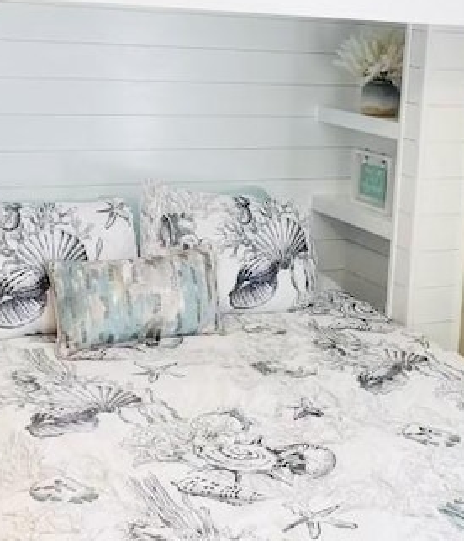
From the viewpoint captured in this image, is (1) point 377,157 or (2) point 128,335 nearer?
(2) point 128,335

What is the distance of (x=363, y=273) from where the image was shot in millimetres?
4122

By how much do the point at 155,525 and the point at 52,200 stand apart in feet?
5.25

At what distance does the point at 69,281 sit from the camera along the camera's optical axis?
3279mm

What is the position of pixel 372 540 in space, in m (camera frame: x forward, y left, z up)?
(2.22, -0.26, -0.49)

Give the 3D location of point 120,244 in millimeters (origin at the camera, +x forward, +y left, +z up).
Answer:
(3492, 319, 76)

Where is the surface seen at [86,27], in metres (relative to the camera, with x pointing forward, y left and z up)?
(3.61, 0.44, 0.73)

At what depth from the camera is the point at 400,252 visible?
3.80 meters

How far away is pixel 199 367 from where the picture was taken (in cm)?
311

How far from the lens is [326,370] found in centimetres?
312

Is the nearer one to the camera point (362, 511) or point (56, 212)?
point (362, 511)

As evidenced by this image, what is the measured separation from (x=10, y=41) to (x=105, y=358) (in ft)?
3.34

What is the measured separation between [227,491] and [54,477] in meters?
0.35

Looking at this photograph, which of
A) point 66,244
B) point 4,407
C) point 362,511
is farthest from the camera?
point 66,244

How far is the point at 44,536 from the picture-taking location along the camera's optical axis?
2.22 m

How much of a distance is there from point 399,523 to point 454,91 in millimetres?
1808

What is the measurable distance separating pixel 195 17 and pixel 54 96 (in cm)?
52

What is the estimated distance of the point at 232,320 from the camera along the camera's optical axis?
3.53 metres

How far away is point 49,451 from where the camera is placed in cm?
257

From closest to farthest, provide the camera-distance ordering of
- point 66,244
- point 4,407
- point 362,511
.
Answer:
point 362,511 < point 4,407 < point 66,244

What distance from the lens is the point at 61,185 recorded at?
3.69 m

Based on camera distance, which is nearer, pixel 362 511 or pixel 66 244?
pixel 362 511

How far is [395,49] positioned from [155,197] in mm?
912
